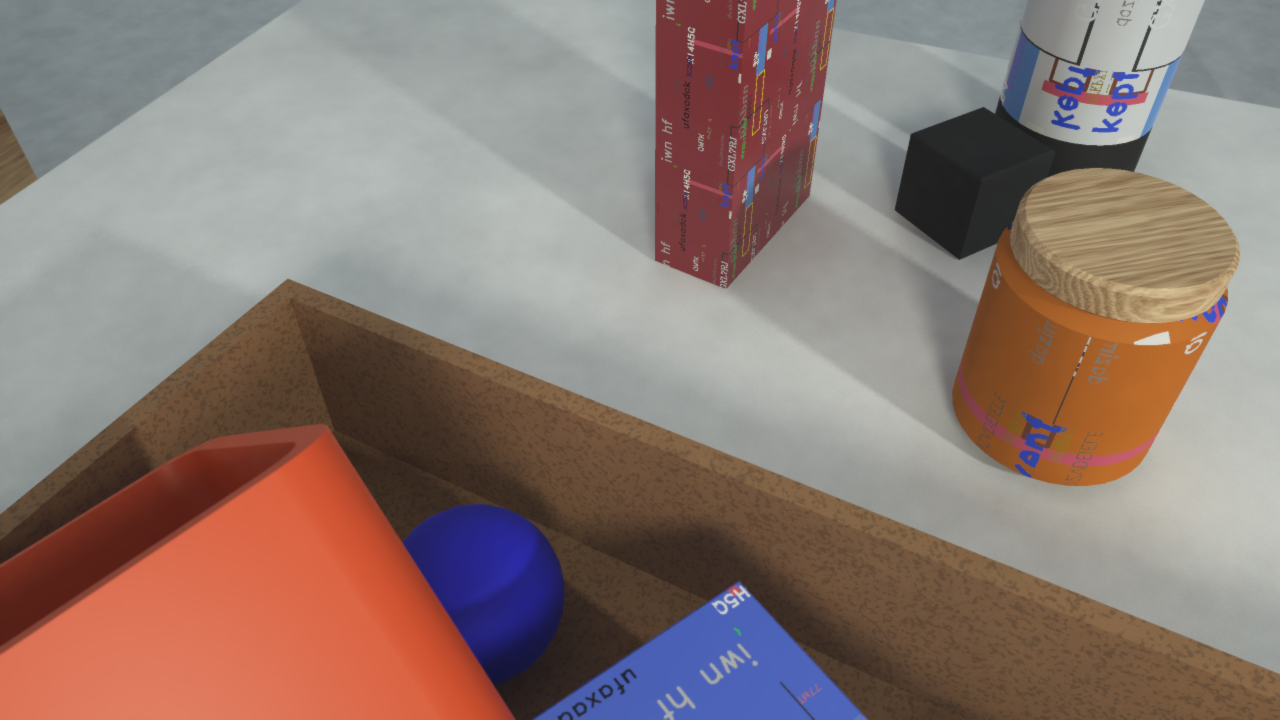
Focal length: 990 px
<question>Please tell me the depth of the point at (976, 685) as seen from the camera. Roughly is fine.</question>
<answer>Approximately 30 centimetres.</answer>
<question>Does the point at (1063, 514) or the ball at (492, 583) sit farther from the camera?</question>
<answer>The point at (1063, 514).</answer>
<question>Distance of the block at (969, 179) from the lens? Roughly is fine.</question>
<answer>Approximately 46 centimetres.</answer>
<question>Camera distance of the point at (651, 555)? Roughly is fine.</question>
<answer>Approximately 35 centimetres.</answer>
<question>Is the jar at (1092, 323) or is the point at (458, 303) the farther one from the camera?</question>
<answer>The point at (458, 303).</answer>
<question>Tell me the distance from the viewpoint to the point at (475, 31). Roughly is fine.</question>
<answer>Approximately 66 centimetres.</answer>
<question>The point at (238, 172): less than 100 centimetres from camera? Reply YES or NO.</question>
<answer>YES.</answer>
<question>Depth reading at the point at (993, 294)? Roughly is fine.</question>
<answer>Approximately 36 centimetres.</answer>
